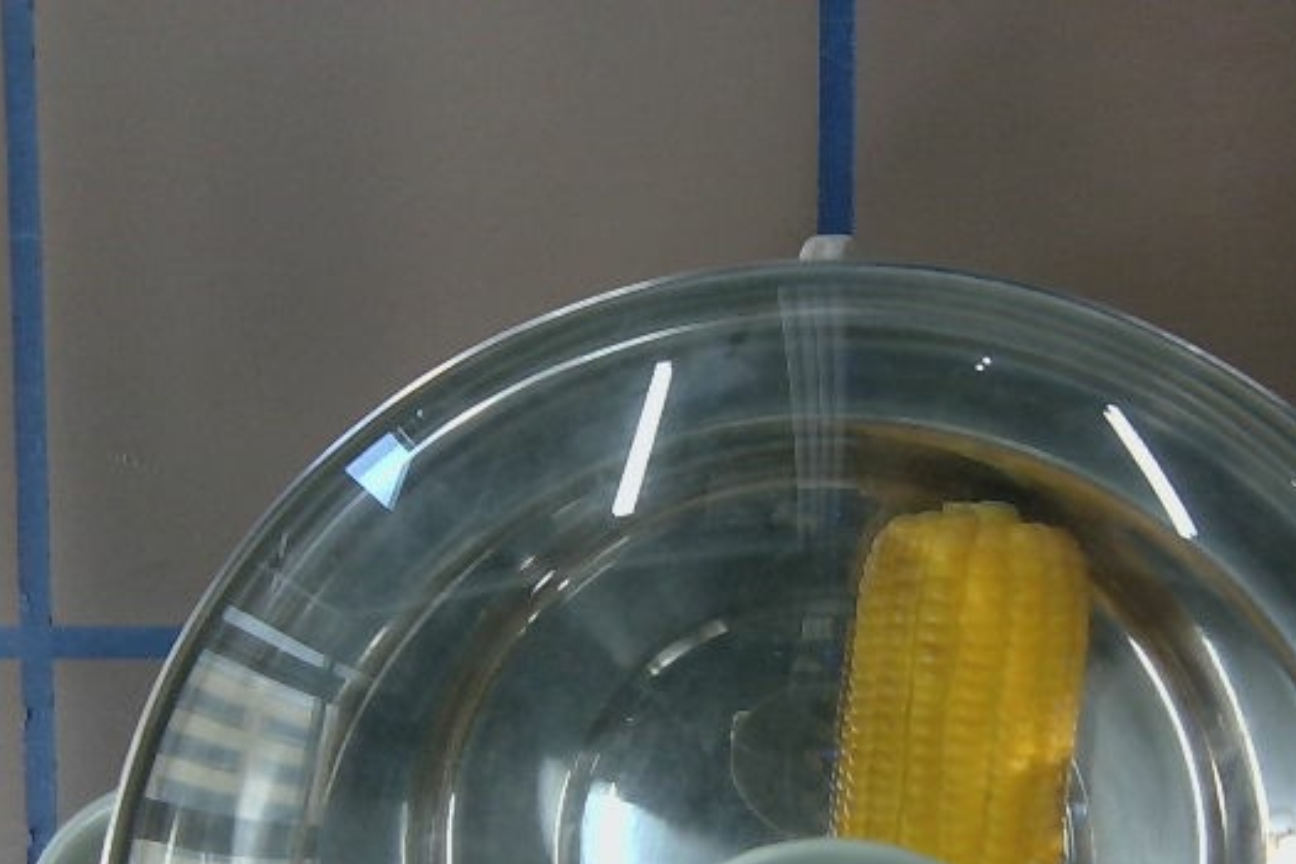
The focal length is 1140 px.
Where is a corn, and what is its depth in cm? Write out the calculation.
Location: (971, 623)
Edge pixels: (844, 699), (1075, 725)
Apparent size = √((1075 - 844)² + (725 - 699)²) = 232 px
True size ≈ 4.9 cm
Distance from the camera = focal length × true size / apparent size = 1140 × 4.9 / 232 = 24.1 cm
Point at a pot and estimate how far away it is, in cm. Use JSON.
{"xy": [509, 677], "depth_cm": 24.9}
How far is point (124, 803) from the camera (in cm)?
18.7
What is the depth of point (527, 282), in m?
0.33
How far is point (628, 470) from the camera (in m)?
0.22
